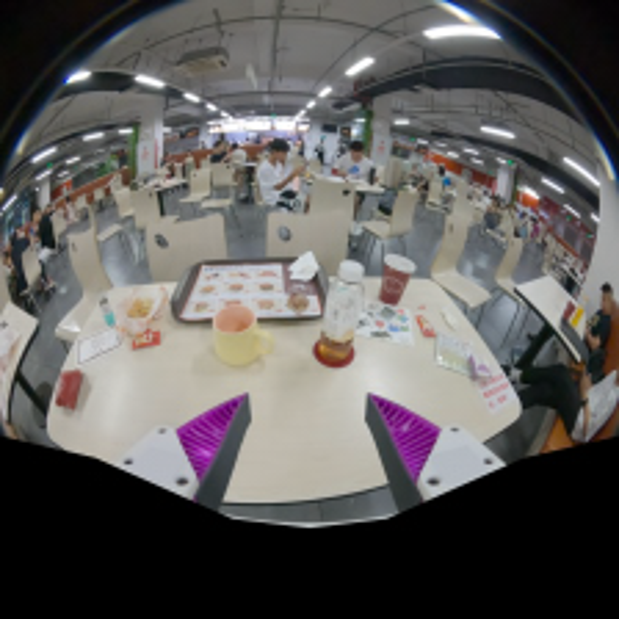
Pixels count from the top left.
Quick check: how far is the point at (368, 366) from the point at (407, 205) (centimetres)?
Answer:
190.8
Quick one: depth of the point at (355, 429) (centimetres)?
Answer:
37.4
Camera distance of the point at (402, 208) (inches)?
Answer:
73.3
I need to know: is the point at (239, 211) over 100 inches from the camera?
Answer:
yes
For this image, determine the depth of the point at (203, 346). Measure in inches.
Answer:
19.3
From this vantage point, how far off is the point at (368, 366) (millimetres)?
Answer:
487
